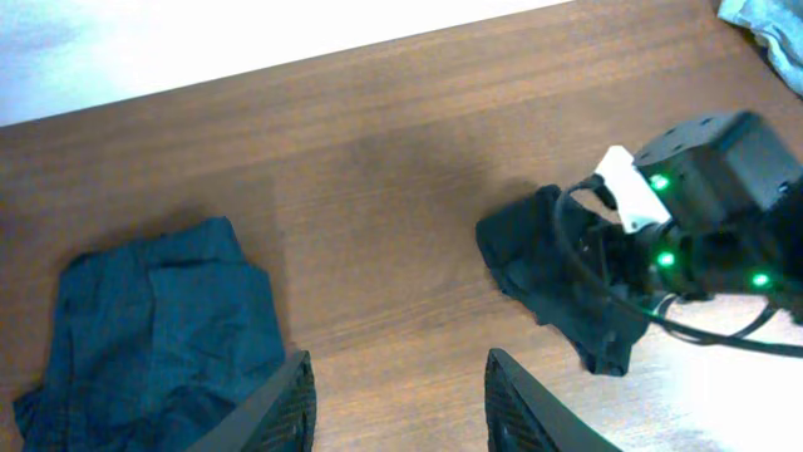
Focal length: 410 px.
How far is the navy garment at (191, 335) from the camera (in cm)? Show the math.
Physical size ≈ 27.9 cm
Endpoints: (44, 377), (274, 312)
Size in pixels = √((274 - 44)² + (377 - 312)²) = 239 px
Depth = focal length · physical size / size in pixels = 410 · 27.9 / 239 = 47.9 cm
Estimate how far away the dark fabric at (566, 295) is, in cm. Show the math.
Physical size ≈ 23.5 cm
Endpoints: (508, 206), (618, 375)
Size in pixels = √((618 - 508)² + (375 - 206)²) = 202 px
Depth = focal length · physical size / size in pixels = 410 · 23.5 / 202 = 47.7 cm
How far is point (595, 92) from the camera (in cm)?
57.2
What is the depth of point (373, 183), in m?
0.551
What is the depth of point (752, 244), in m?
0.249
